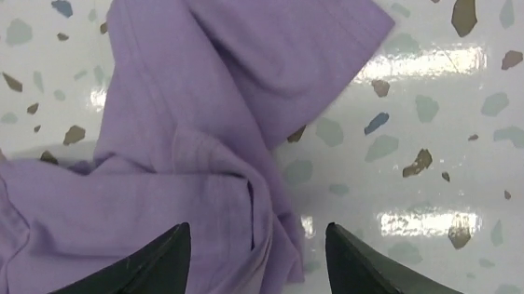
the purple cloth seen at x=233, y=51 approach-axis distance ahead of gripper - 11.7 centimetres
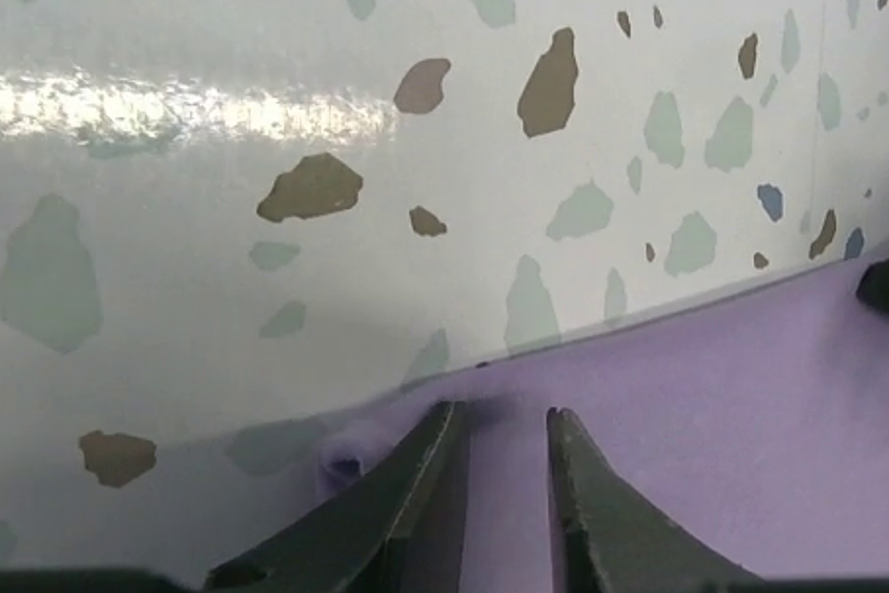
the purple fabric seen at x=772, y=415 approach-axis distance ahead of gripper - 4.2 centimetres
